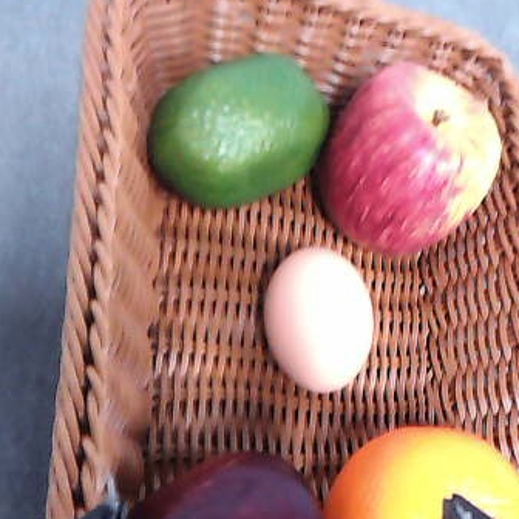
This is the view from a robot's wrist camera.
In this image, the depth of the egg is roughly 11 inches.
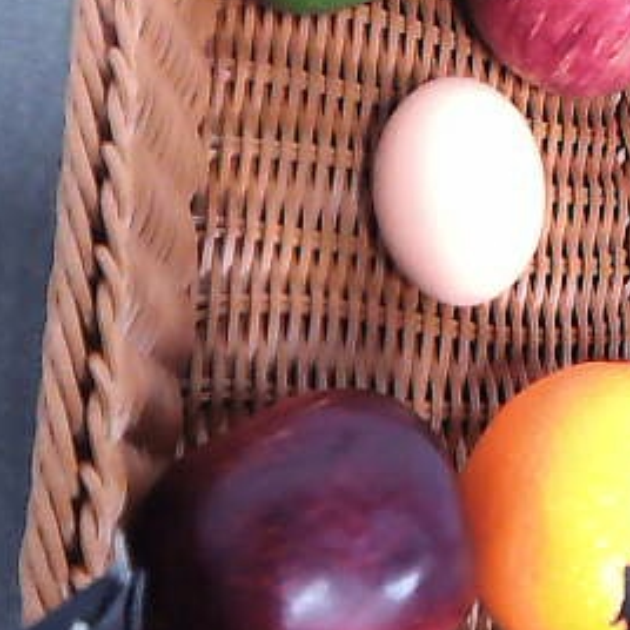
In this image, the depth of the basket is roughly 11 inches.
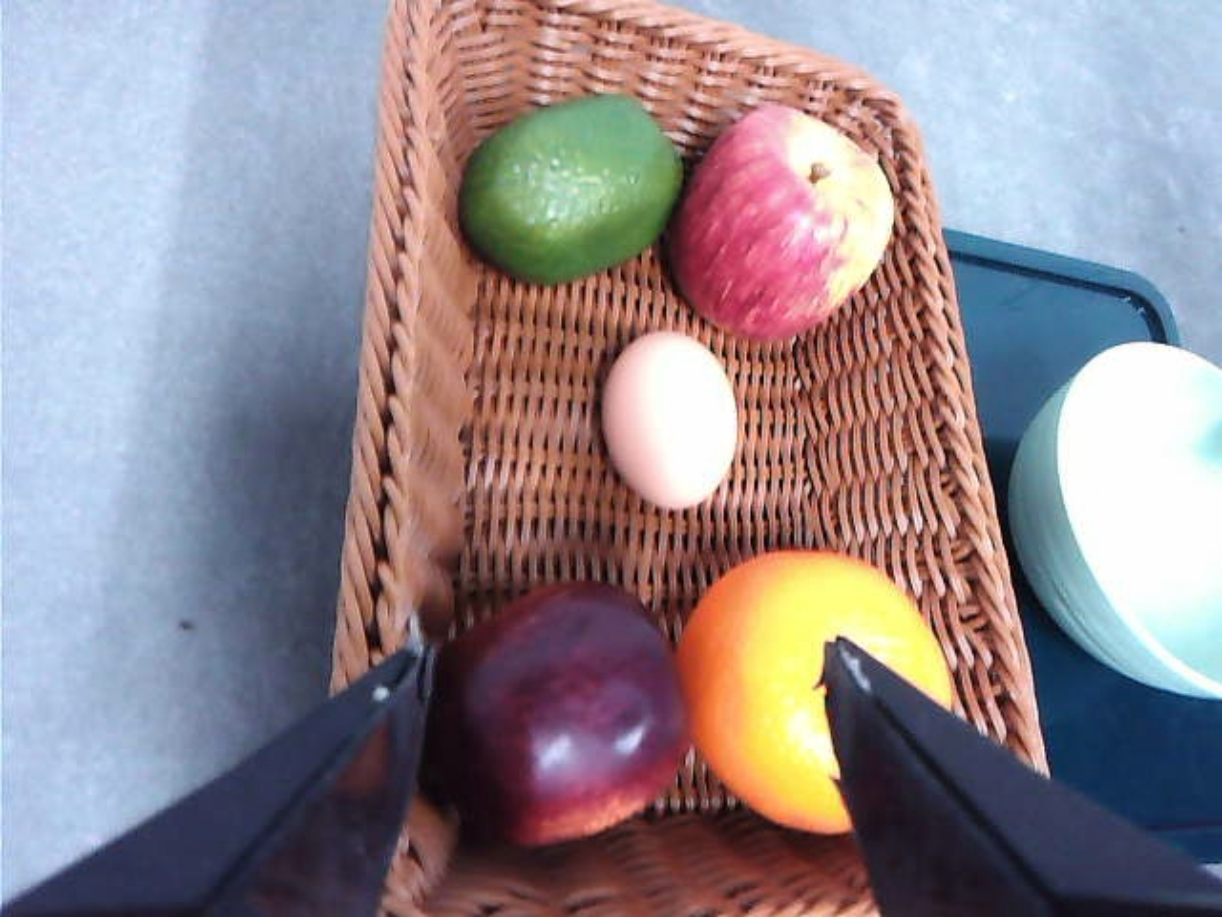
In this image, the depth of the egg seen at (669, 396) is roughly 11 inches.
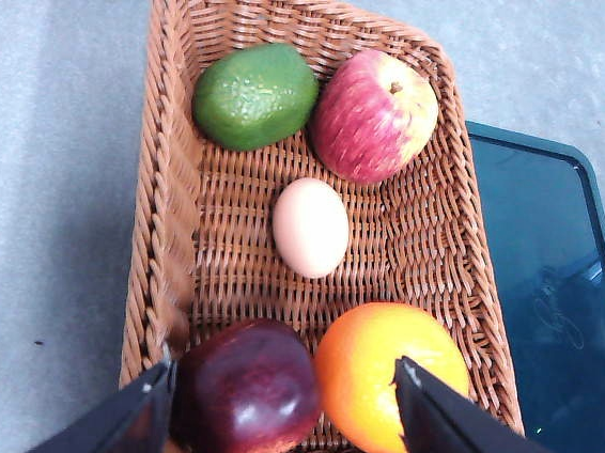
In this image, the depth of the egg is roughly 11 inches.
